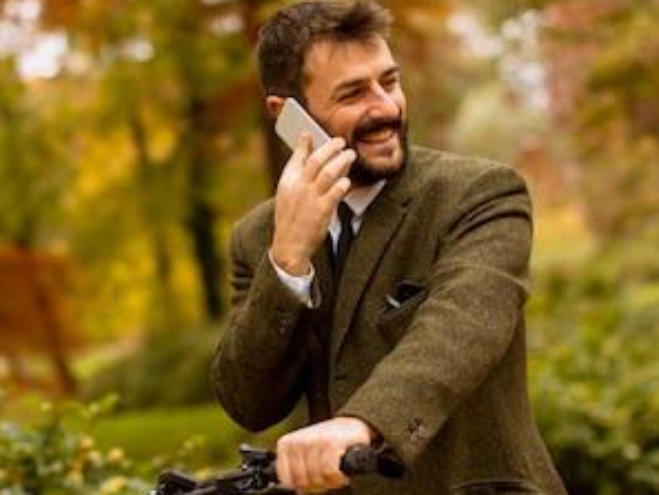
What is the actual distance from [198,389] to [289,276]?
1586cm

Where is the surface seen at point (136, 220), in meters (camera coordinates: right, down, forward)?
(-2.71, -0.37, 18.95)

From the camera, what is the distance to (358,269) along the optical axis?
7.33 feet

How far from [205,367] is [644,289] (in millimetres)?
10305

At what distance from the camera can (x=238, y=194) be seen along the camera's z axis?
53.6ft

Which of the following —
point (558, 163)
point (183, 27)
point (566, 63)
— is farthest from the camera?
point (558, 163)

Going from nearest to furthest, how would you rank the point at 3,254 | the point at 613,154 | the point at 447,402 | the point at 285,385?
the point at 447,402 → the point at 285,385 → the point at 3,254 → the point at 613,154

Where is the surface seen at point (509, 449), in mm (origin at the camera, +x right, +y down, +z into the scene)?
(288, 323, 2157)

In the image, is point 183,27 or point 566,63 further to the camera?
point 566,63

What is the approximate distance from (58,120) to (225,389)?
53.4 feet

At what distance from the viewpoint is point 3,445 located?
3.97m

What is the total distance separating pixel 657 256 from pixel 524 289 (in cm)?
2238

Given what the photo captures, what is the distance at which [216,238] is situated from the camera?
2006 cm

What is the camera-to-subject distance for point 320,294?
2255 mm

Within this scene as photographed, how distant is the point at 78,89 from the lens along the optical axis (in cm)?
1864

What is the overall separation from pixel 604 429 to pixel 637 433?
0.22 metres

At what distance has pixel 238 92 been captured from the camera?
1503 centimetres

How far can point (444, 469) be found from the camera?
6.97ft

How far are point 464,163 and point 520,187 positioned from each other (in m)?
0.10

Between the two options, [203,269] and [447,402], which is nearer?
[447,402]

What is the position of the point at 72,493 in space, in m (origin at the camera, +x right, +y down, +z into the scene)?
(-0.77, 0.73, 3.97)

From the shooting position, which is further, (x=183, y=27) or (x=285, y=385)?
(x=183, y=27)

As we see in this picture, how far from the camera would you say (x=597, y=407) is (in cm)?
794
